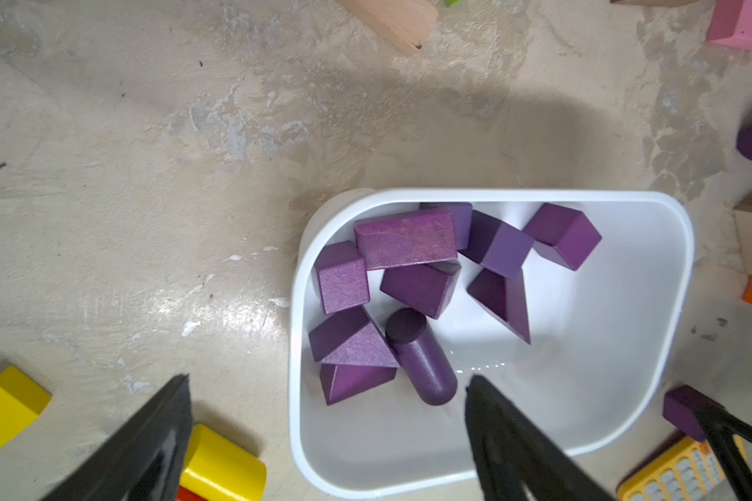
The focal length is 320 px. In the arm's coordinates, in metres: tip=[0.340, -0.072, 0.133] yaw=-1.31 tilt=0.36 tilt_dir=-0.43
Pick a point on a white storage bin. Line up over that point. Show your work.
White storage bin: pixel (379, 444)
Where the gripper would land: (303, 304)
Offset right in the picture: about 0.053 m
Offset up in the picture: about -0.115 m
Picture right, in the arm's axes = (cos(yaw), sin(yaw)) = (cos(-1.31), sin(-1.31)) = (0.258, -0.966)
Picture up, in the arm's axes = (-sin(yaw), cos(yaw)) = (0.966, 0.258)
Move = offset right * picture right + offset up * picture up = 0.053 * (0.258, -0.966) + (-0.115) * (0.966, 0.258) = (-0.097, -0.081) m
Goal = tip + move = (0.340, -0.072) + (-0.097, -0.081) = (0.243, -0.153) m
Length of the move = sqrt((-0.097)^2 + (-0.081)^2) = 0.126 m
Already lined up (within 0.02 m)? 0.126 >= 0.02, so no
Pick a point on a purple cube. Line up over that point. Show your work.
Purple cube: pixel (566, 237)
Where the gripper would land: (303, 304)
Offset right in the picture: about 0.181 m
Offset up in the picture: about 0.010 m
Picture right, in the arm's axes = (cos(yaw), sin(yaw)) = (cos(-1.31), sin(-1.31)) = (0.258, -0.966)
Picture up, in the arm's axes = (-sin(yaw), cos(yaw)) = (0.966, 0.258)
Move = offset right * picture right + offset up * picture up = 0.181 * (0.258, -0.966) + 0.010 * (0.966, 0.258) = (0.056, -0.172) m
Goal = tip + move = (0.340, -0.072) + (0.056, -0.172) = (0.396, -0.244) m
Length of the move = sqrt(0.056^2 + (-0.172)^2) = 0.181 m
Already lined up (within 0.02 m)? 0.181 >= 0.02, so no
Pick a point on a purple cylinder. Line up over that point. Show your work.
Purple cylinder: pixel (410, 336)
Where the gripper would land: (303, 304)
Offset right in the picture: about 0.074 m
Offset up in the picture: about -0.048 m
Picture right, in the arm's axes = (cos(yaw), sin(yaw)) = (cos(-1.31), sin(-1.31)) = (0.258, -0.966)
Picture up, in the arm's axes = (-sin(yaw), cos(yaw)) = (0.966, 0.258)
Move = offset right * picture right + offset up * picture up = 0.074 * (0.258, -0.966) + (-0.048) * (0.966, 0.258) = (-0.027, -0.084) m
Goal = tip + move = (0.340, -0.072) + (-0.027, -0.084) = (0.313, -0.156) m
Length of the move = sqrt((-0.027)^2 + (-0.084)^2) = 0.088 m
Already lined up (within 0.02 m)? 0.088 >= 0.02, so no
